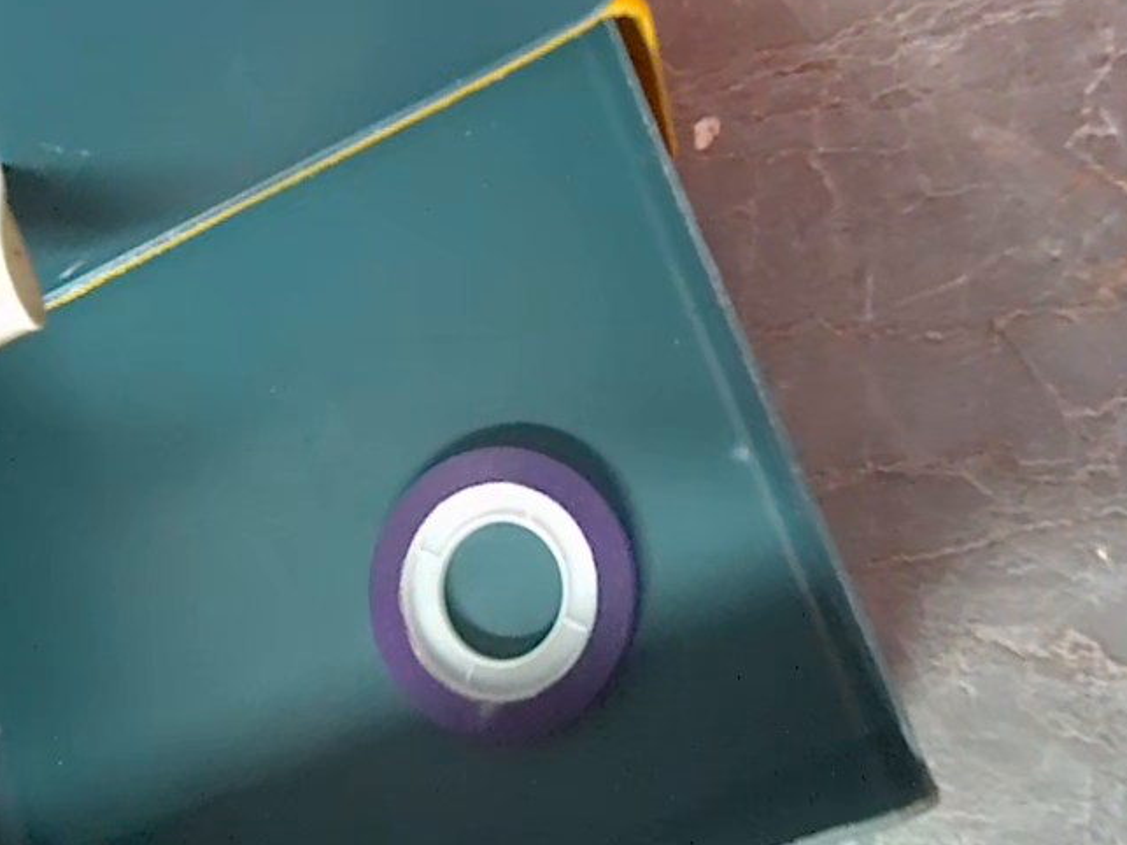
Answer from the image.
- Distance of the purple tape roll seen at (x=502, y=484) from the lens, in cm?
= 24.1
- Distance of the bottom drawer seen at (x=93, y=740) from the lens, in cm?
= 25.3
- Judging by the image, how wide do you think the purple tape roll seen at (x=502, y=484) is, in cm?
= 5.4
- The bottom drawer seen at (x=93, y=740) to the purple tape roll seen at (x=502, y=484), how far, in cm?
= 10.3
